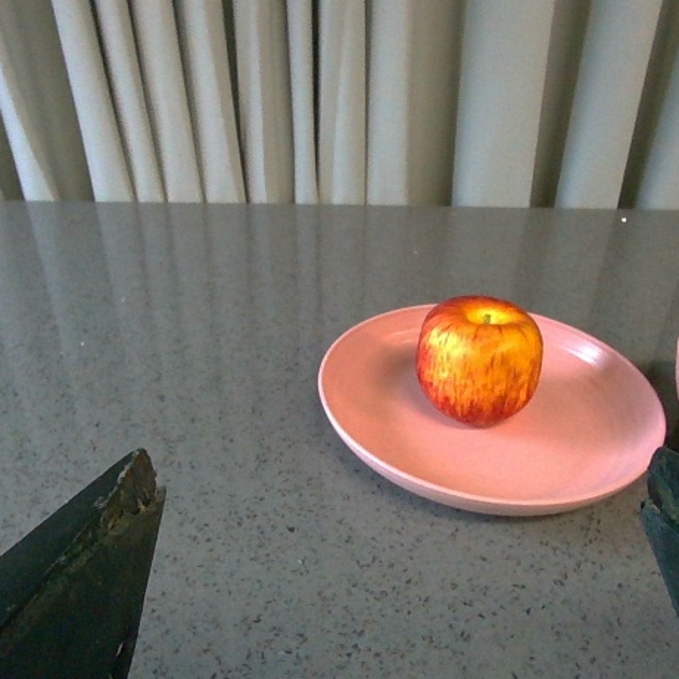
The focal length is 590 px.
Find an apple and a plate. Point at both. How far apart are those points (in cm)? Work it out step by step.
Apple: at (482, 358), depth ≈ 30.9 cm
Plate: at (560, 460), depth ≈ 31.7 cm
Difference in the image plane ≈ 7.1 cm
Depth difference = 31.7 - 30.9 = 0.8 cm
Total distance = sqrt(difference in the image plane^2 + depth difference^2) = sqrt(7.1^2 + 0.8^2) = 7.1 cm
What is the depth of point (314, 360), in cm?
40.9
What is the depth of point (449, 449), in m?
0.32
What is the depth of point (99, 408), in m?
0.36
